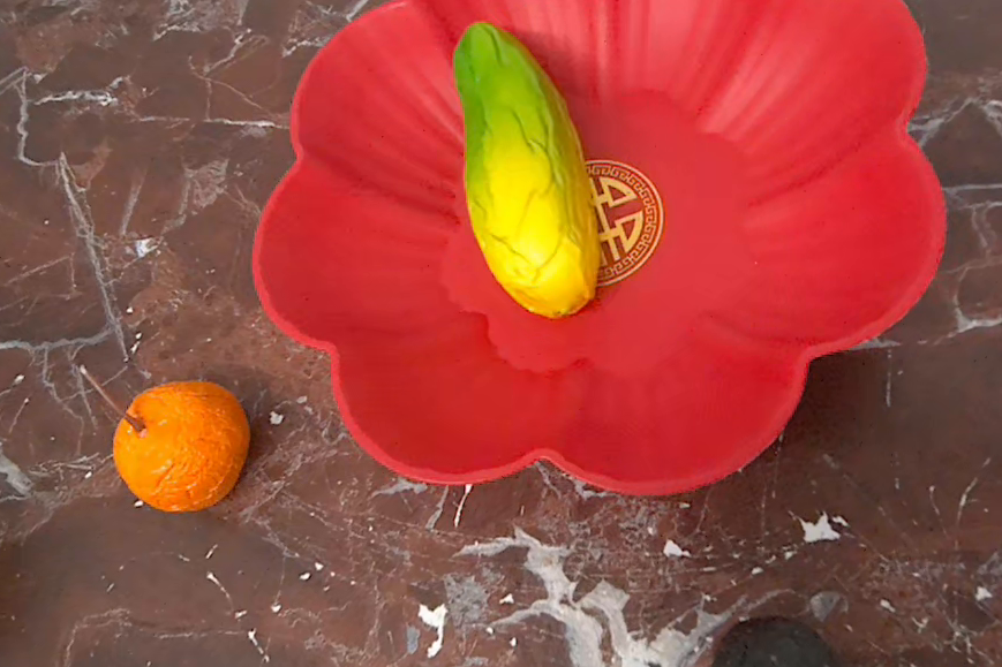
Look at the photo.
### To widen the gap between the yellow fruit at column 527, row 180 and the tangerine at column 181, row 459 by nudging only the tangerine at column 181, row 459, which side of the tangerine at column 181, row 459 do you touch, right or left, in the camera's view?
right

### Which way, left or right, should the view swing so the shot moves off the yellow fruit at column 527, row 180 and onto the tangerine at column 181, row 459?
left

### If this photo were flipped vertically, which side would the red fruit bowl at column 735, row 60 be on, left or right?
right

